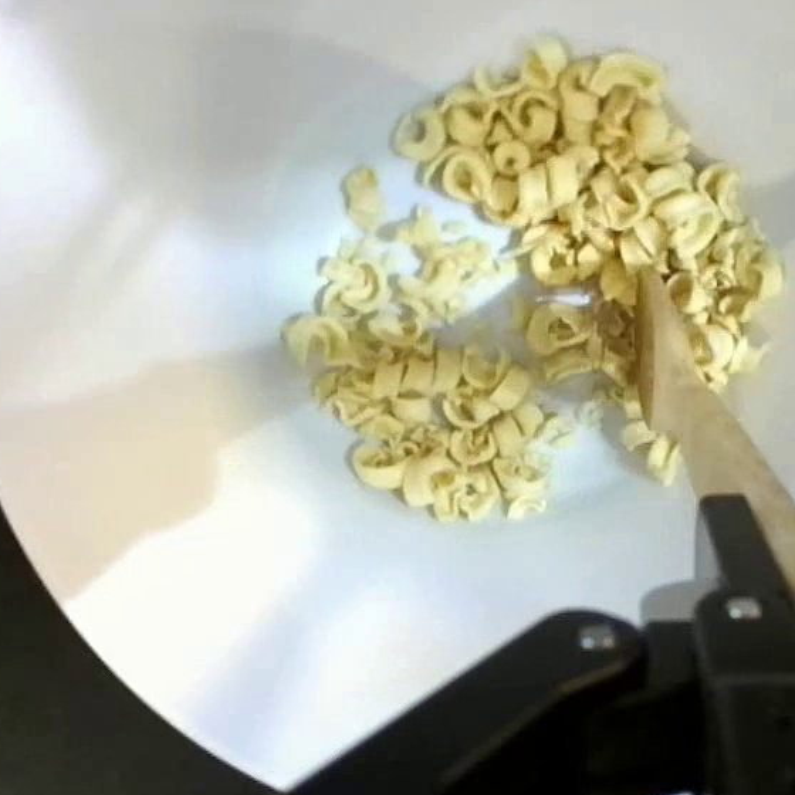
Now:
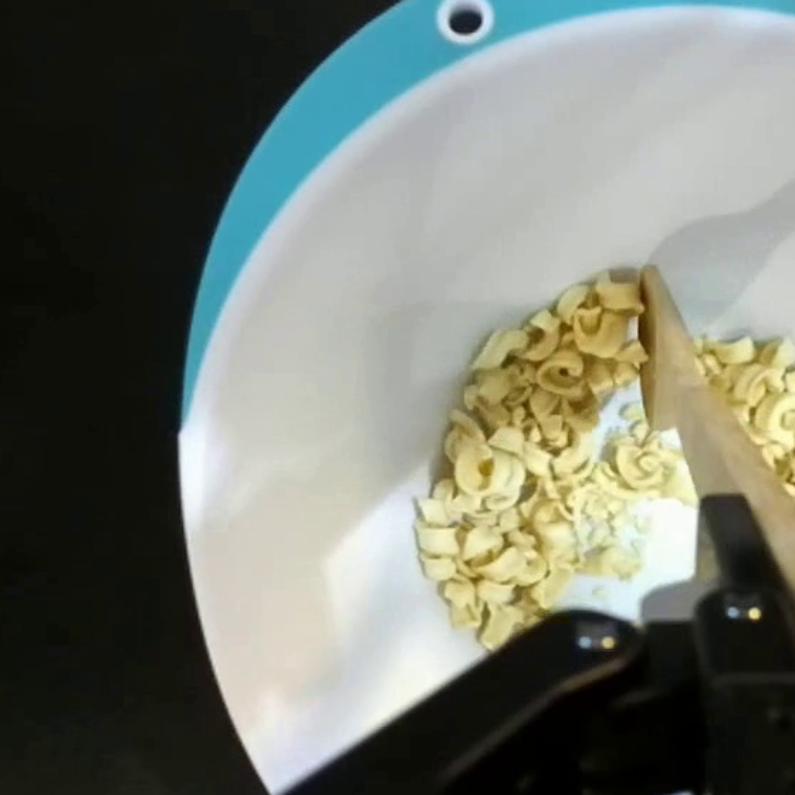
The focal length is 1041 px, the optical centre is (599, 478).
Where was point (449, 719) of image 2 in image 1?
on the gripper
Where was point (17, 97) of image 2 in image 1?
out of view
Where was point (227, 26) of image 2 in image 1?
out of view
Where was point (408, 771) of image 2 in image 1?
on the gripper
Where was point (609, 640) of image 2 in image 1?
on the gripper
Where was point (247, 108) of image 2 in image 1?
out of view
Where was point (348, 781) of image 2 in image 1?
on the gripper
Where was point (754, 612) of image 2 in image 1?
on the gripper
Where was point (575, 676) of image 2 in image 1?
on the gripper
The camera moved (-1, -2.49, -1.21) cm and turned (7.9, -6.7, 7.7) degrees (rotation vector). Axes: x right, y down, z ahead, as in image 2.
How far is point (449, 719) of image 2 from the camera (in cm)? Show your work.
In image 1: it moves with the camera, so can't triangulate
Estimated depth ≈ 10.6 cm
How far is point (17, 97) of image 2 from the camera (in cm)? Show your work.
In image 1: out of view, so can't triangulate
Estimated depth ≈ 42.4 cm
